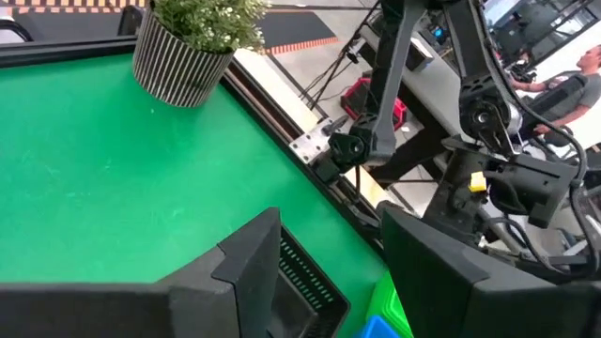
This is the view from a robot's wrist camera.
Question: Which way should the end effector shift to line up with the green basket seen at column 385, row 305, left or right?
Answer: Right.

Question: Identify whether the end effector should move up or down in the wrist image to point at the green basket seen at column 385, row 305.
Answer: Down.

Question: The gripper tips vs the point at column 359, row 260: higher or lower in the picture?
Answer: Higher.

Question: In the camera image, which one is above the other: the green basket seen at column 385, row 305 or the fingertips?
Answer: The fingertips.

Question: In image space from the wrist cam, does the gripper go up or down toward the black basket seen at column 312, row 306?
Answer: Down.

